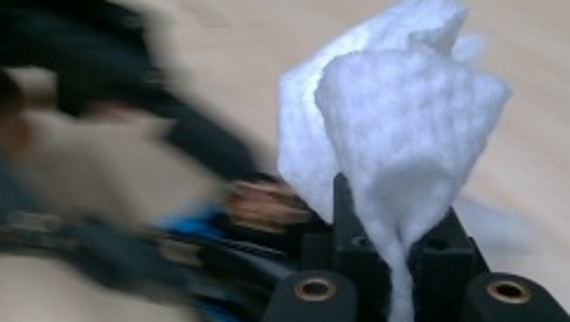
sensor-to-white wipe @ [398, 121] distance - 8.8 centimetres.
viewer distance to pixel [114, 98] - 17.9 centimetres.
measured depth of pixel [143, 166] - 24.5 centimetres.
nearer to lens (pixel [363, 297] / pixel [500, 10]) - Pixel [363, 297].
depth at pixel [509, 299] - 6.6 centimetres.
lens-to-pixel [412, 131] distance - 8.7 centimetres.
